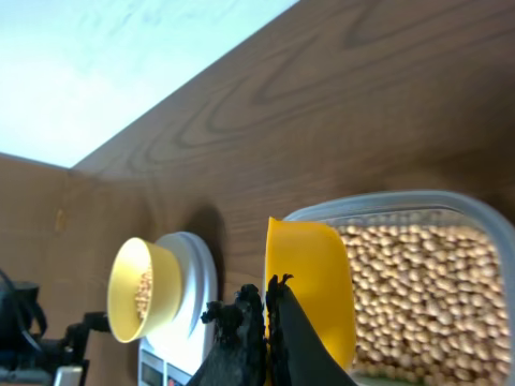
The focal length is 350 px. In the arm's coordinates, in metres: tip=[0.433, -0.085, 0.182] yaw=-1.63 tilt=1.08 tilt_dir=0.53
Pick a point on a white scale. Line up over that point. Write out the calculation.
White scale: at (175, 347)
Going straight down, the gripper lands at: (451, 327)
Error right in the picture ~ -0.327 m
Error up in the picture ~ -0.019 m
Picture right, in the arm's axes = (cos(yaw), sin(yaw)) = (cos(-1.63), sin(-1.63)) = (-0.059, -0.998)
Picture up, in the arm's axes = (-sin(yaw), cos(yaw)) = (0.998, -0.059)
Move = error right * picture right + error up * picture up = -0.327 * (-0.059, -0.998) + (-0.019) * (0.998, -0.059) = (0.000, 0.327) m
Goal = tip + move = (0.433, -0.085) + (0.000, 0.327) = (0.433, 0.242) m
Distance to move = sqrt(0.000**2 + 0.327**2) = 0.327 m
Lined up before the move (within 0.02 m)? 0.327 >= 0.02, so no
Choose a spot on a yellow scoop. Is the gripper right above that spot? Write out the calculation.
Yellow scoop: at (302, 256)
Going straight down, the gripper lands at: (451, 327)
Error right in the picture ~ 0.003 m
Error up in the picture ~ 0.019 m
Picture right, in the arm's axes = (cos(yaw), sin(yaw)) = (cos(-1.63), sin(-1.63)) = (-0.059, -0.998)
Picture up, in the arm's axes = (-sin(yaw), cos(yaw)) = (0.998, -0.059)
Move = error right * picture right + error up * picture up = 0.003 * (-0.059, -0.998) + 0.019 * (0.998, -0.059) = (0.019, -0.004) m
Goal = tip + move = (0.433, -0.085) + (0.019, -0.004) = (0.452, -0.089) m
Distance to move = sqrt(0.019**2 + (-0.004)**2) = 0.019 m
Lined up (within 0.02 m)? 0.019 < 0.02, so yes
